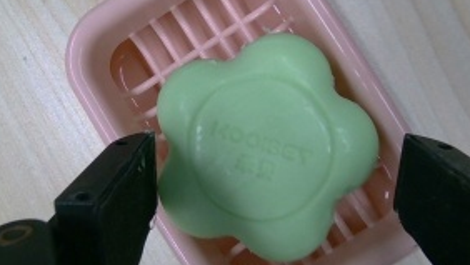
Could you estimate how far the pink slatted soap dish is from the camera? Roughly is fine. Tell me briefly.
12 cm, roughly.

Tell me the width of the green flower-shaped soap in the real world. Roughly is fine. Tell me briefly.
The green flower-shaped soap: about 6 cm.

